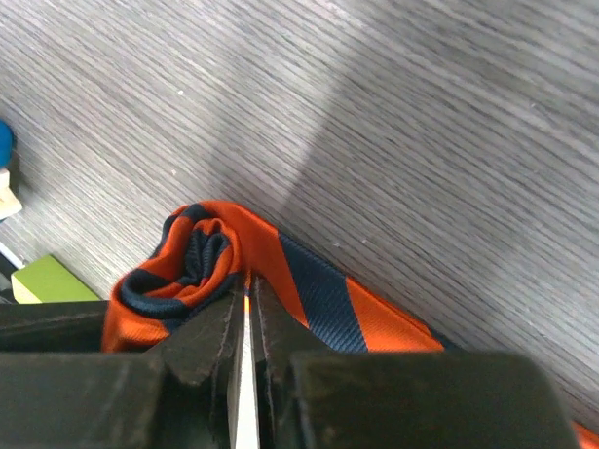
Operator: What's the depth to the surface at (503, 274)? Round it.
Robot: 11 centimeters
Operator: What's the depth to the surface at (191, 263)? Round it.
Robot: 12 centimeters
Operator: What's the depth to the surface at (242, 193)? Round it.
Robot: 14 centimeters
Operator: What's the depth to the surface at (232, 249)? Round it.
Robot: 13 centimeters
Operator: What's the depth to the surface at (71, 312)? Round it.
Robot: 10 centimeters
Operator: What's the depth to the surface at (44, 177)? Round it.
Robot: 19 centimeters
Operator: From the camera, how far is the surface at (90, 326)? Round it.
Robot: 10 centimeters
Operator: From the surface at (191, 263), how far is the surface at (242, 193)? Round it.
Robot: 3 centimeters
